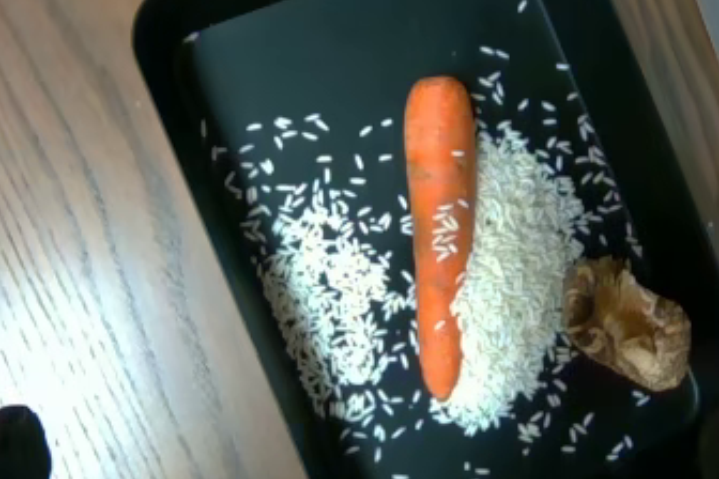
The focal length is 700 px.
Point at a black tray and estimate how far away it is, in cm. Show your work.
Position in the image: (364, 7)
Edges: (247, 322), (671, 148)
Span in pixels = √((671 − 247)² + (322 − 148)²) = 458 px
Physical span ≈ 19.6 cm
Distance = focal length × physical span ÷ span in pixels = 700 × 19.6 ÷ 458 = 30.0 cm
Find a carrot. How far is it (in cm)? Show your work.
Position in the image: (441, 127)
Edges: (436, 77), (452, 387)
Span in pixels = √((452 − 436)² + (387 − 77)²) = 310 px
Physical span ≈ 13.3 cm
Distance = focal length × physical span ÷ span in pixels = 700 × 13.3 ÷ 310 = 30.0 cm
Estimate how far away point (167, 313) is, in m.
0.298
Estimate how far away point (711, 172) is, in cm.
33.3
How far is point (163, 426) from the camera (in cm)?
29.6
